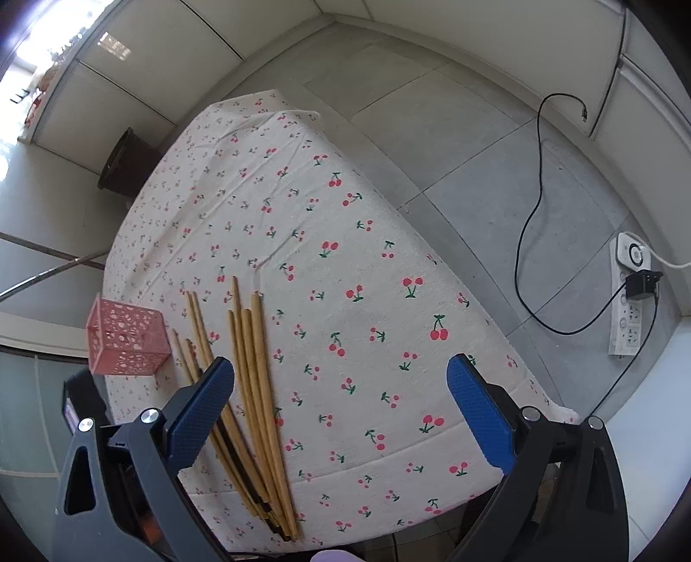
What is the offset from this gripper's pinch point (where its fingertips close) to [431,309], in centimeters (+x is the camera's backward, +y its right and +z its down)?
(-4.4, 6.0, -2.1)

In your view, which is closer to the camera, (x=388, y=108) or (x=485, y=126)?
(x=485, y=126)

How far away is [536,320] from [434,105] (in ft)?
1.649

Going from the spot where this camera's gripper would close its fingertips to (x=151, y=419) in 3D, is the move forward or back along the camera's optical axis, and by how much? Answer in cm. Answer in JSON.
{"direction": "back", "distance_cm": 7.0}

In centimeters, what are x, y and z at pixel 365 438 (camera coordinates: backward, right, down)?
(-17.2, 1.8, 11.2)

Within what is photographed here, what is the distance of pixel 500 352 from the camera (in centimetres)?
15.1

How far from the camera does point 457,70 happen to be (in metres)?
0.478

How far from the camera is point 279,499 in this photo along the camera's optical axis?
7.13 inches

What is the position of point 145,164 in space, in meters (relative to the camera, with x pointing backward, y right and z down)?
(-0.705, -0.716, -0.444)

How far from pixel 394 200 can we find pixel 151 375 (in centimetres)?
50.6

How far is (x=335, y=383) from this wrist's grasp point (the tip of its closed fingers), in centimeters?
7.1

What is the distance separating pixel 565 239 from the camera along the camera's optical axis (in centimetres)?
33.6

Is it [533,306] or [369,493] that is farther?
[533,306]

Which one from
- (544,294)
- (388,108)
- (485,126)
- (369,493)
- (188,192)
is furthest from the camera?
(388,108)

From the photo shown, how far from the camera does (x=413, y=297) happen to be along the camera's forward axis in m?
0.180

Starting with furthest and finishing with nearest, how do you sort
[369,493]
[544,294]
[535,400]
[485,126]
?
1. [485,126]
2. [544,294]
3. [369,493]
4. [535,400]

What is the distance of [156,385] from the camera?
0.283 meters

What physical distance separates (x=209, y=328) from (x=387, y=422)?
198 mm

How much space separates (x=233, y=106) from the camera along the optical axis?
0.363m

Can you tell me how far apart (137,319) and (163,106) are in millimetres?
1027

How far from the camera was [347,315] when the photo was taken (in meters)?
0.197

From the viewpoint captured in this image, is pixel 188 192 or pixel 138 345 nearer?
pixel 138 345

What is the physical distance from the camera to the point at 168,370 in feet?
0.902

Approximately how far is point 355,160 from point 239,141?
11.72 inches

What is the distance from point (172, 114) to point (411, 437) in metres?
1.286

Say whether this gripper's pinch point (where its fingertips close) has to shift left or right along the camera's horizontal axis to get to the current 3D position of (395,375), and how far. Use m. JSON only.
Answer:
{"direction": "right", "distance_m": 0.037}

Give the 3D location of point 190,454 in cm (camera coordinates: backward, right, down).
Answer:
(-6.4, -5.0, 5.6)
